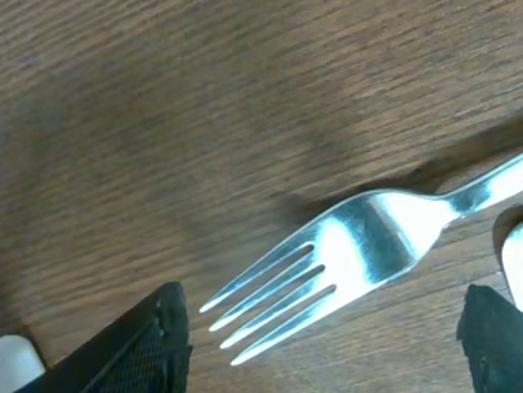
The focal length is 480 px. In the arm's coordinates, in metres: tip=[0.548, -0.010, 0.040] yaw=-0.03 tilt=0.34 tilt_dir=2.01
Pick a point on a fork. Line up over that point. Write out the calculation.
Fork: pixel (364, 243)
Where the gripper would land: (345, 237)
Gap right in the image ≈ 0.006 m
Gap up in the image ≈ -0.002 m
Image right, in the arm's axes = (cos(yaw), sin(yaw)) = (cos(-0.03), sin(-0.03)) = (1.000, -0.030)
Image up, in the arm's axes = (-sin(yaw), cos(yaw)) = (0.030, 1.000)
Move = gap right × image right + gap up × image up = 0.006 × (1.000, -0.030) + (-0.002) × (0.030, 1.000) = (0.006, -0.002) m
Target = tip + move = (0.548, -0.010) + (0.006, -0.002) = (0.554, -0.012) m
Length of the move = √(0.006² + (-0.002)²) = 0.006 m
Already lined up (within 0.02 m)? 0.006 < 0.02, so yes
